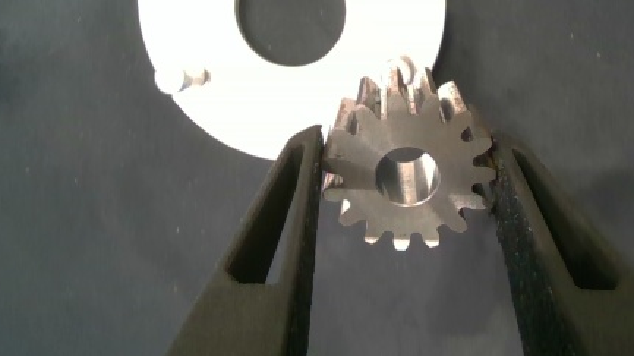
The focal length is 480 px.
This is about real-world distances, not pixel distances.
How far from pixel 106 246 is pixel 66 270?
0.03 m

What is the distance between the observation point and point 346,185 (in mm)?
116

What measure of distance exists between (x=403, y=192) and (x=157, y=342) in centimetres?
21.3

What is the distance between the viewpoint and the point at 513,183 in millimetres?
95

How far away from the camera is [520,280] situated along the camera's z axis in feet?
0.31

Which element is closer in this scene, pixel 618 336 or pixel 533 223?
pixel 618 336

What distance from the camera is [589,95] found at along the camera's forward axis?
0.21 metres

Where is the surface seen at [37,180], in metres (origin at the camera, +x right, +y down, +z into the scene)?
(-0.143, 0.001, 0.258)

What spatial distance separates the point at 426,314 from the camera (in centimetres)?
25.5

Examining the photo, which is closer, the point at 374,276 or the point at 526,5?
the point at 526,5

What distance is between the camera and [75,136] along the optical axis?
249 mm

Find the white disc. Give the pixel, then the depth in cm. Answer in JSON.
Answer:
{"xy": [189, 5], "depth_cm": 21.9}

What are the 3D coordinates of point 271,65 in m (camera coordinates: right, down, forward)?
(-0.021, -0.052, 0.221)

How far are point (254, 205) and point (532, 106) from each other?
0.17 metres

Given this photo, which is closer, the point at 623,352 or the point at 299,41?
the point at 623,352

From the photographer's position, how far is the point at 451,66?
21.6 centimetres

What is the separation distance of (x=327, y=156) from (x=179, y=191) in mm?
156

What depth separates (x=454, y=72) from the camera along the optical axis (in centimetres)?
21.7
